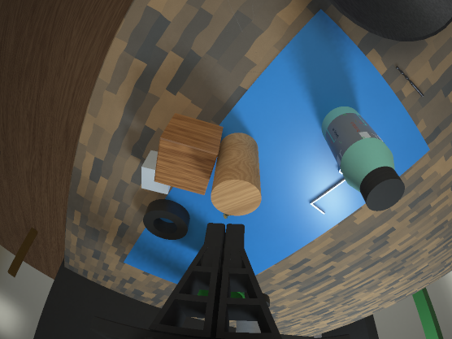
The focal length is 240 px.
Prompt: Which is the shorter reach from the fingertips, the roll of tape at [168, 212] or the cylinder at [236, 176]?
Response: cylinder

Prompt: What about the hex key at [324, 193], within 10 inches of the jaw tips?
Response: yes

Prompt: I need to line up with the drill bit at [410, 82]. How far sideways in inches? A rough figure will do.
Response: right by 7

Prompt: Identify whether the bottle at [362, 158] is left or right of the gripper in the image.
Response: right

